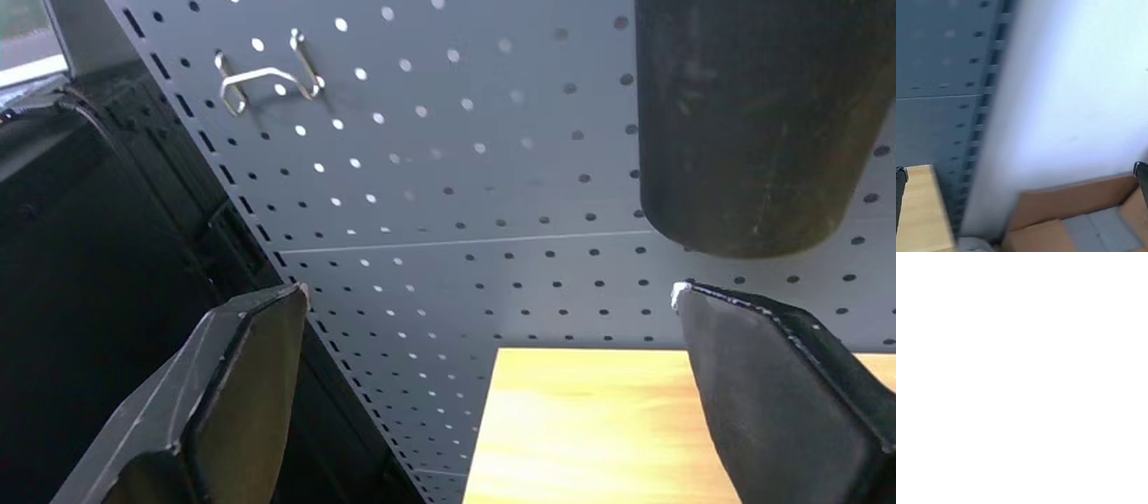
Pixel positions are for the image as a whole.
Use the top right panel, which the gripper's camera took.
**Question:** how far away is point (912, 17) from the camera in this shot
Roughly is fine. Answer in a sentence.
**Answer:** Looking through the camera, point (912, 17) is about 10 inches away.

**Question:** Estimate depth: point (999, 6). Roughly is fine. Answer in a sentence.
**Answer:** The distance from the camera to point (999, 6) is 11 inches.

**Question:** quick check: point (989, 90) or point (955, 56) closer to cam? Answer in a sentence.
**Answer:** Point (989, 90) and point (955, 56) differ in depth, and the closer of them is point (955, 56).

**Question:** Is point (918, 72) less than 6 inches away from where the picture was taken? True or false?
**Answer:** False

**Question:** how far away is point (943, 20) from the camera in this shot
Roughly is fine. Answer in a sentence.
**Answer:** Point (943, 20) sits 11 inches from the camera.

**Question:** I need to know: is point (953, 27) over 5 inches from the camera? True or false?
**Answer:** True

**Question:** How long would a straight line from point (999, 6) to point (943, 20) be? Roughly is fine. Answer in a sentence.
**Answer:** Point (999, 6) and point (943, 20) sit about 2 inches from each other.

